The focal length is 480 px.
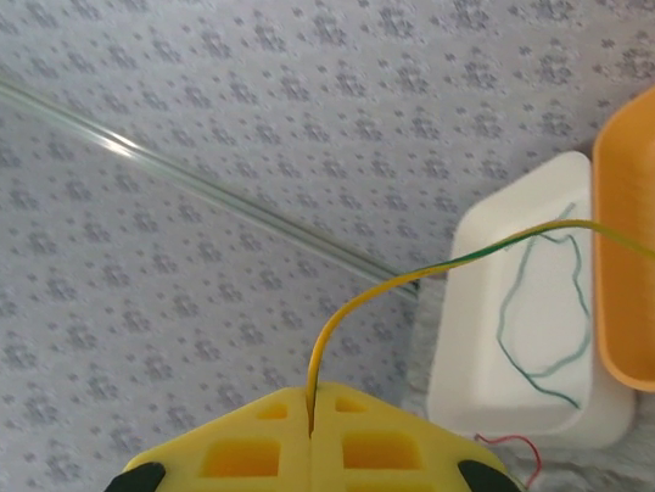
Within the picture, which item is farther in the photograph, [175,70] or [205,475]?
[175,70]

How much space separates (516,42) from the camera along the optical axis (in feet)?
1.855

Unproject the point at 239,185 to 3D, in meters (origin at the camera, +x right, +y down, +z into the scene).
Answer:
(-0.175, -0.120, 0.932)

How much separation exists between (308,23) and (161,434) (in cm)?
64.1

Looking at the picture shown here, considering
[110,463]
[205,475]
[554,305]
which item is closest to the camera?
[205,475]

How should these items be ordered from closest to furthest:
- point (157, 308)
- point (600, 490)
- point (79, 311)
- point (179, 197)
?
point (600, 490)
point (79, 311)
point (157, 308)
point (179, 197)

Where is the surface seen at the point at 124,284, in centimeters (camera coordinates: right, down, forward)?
(-34.8, 6.6, 80.1)

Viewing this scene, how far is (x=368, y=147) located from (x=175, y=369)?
0.483 m

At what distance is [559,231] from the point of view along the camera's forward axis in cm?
68.9

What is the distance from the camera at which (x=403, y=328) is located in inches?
40.45

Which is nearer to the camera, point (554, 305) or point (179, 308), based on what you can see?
point (554, 305)

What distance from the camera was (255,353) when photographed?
2.804 ft

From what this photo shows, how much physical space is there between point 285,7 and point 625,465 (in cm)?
63.3

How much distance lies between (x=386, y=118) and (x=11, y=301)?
2.101 ft

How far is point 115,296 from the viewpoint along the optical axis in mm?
786

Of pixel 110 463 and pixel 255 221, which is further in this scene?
pixel 255 221

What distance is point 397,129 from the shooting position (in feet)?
2.368

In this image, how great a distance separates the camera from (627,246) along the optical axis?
0.529m

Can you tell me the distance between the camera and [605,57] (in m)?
0.558

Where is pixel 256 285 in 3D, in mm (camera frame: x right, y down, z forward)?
(-137, 75, 910)

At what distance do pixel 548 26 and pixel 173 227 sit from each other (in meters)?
0.675

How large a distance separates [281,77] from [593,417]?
56.5cm

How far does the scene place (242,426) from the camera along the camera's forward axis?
0.244 feet
